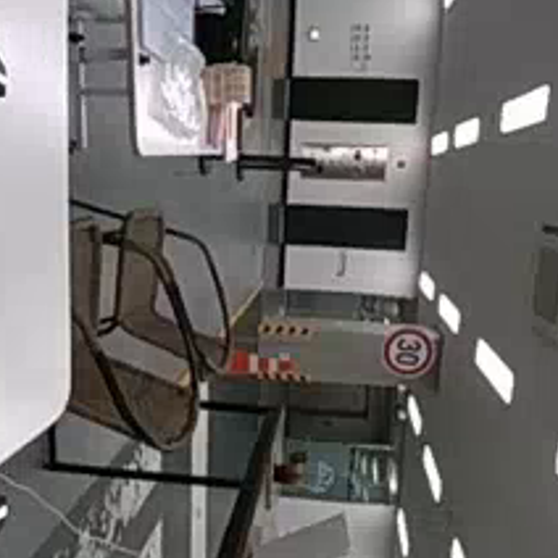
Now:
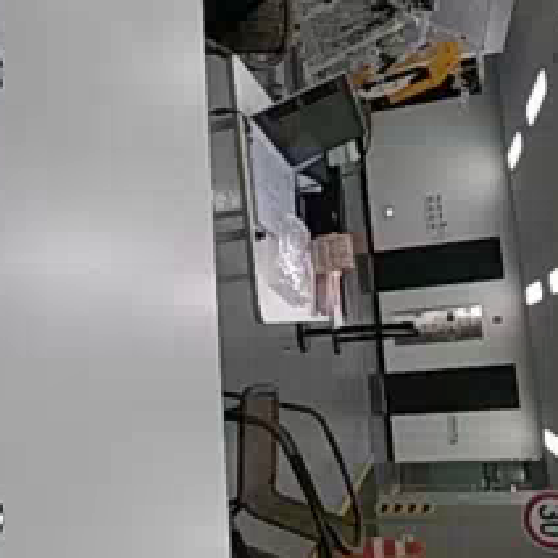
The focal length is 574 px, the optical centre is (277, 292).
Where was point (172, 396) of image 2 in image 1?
[7, 241]
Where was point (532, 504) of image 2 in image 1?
[394, 337]
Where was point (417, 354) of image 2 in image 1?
[320, 188]
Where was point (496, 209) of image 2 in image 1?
[422, 49]
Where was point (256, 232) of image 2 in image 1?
[140, 56]
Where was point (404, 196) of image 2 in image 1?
[331, 19]
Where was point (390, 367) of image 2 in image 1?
[292, 198]
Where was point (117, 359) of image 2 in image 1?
out of view
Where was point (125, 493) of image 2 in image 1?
out of view
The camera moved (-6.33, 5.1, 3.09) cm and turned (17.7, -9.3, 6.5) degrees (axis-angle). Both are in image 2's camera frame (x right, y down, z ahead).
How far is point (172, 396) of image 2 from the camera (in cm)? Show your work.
In image 1: (7, 241)
Lens distortion: small
Without the rotation = (7, 241) rotated by (-17.7, 9.3, -6.5) degrees = (114, 443)
Shift in x = 114 - 172 = -58 px
Pixels from centre = 114 - 277 = -163 px
Depth = (focal length × move right - pixels from centre × move ahead) / shift = (574 × (-6.33) - (-163) × 3.09) / (-58) = (-3633.42 - (-503.67)) / (-58) = -3129.75 / (-58) = 54.0 cm
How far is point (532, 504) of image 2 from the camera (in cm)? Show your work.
In image 1: (394, 337)
Lens distortion: small
Without the rotation = (394, 337) rotated by (-17.7, 9.3, -6.5) degrees = (525, 512)
Shift in y = 512 - 504 = 8 px, too small to triangulate
Estimated depth ≈ 438.4 cm
